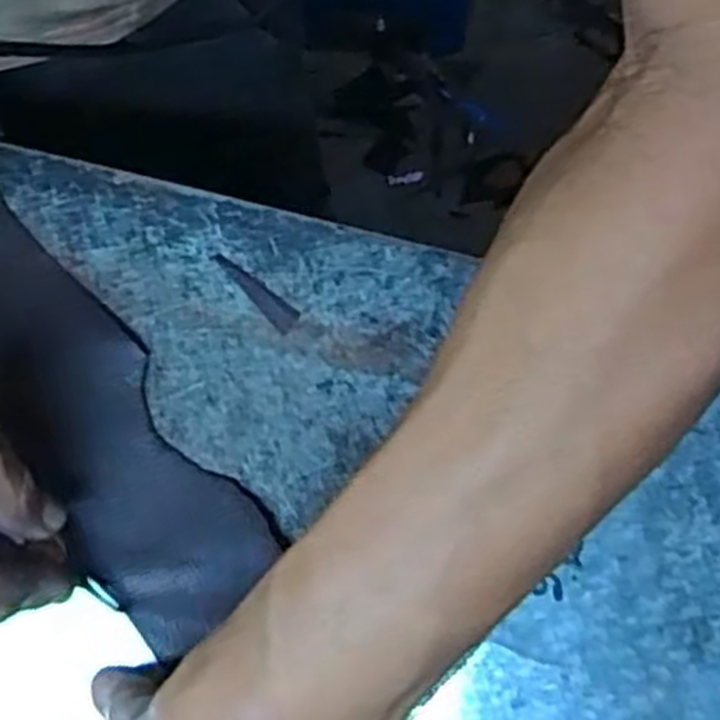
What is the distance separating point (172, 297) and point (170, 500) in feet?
0.279

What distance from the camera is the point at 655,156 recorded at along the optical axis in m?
0.199

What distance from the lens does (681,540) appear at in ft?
1.284

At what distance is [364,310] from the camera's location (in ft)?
1.322

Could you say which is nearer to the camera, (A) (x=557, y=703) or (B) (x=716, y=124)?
(B) (x=716, y=124)

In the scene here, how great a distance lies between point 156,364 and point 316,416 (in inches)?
2.80

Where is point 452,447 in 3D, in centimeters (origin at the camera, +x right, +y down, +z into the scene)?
(2.2, 2.1, 22.5)

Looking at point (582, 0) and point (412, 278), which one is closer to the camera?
point (412, 278)

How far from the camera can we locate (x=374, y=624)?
23.7 centimetres

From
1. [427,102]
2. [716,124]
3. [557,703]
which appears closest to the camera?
[716,124]

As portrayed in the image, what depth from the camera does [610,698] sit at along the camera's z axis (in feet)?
1.248

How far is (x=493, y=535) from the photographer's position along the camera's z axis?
229 millimetres

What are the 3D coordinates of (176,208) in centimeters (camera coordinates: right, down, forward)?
(-8.0, -6.7, 40.3)

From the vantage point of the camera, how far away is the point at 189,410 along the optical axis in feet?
1.300

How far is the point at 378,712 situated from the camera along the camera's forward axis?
0.811 feet

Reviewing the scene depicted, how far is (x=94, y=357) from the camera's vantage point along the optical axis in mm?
395

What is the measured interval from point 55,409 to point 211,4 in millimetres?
233

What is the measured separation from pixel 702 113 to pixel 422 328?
21.8 centimetres

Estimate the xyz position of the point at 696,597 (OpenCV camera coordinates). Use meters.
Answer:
(0.139, 0.097, 0.387)

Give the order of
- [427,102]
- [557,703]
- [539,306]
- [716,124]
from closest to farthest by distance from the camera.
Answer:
1. [716,124]
2. [539,306]
3. [557,703]
4. [427,102]

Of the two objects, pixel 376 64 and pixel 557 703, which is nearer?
pixel 557 703

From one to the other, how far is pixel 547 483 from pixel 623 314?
45 millimetres
